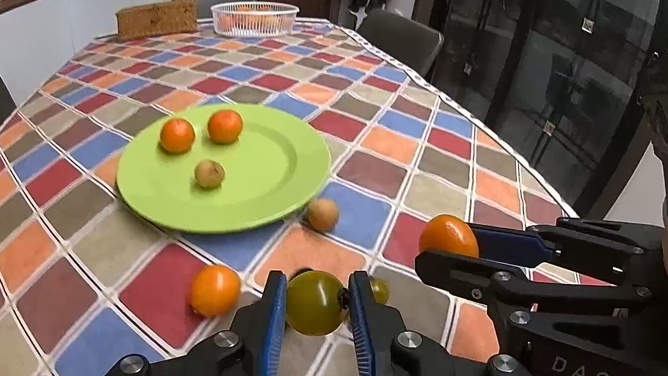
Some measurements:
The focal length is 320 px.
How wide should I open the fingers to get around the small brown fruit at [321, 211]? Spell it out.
Three centimetres.
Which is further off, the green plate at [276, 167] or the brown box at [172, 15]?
The brown box.
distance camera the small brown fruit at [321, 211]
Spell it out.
Twenty-five centimetres.
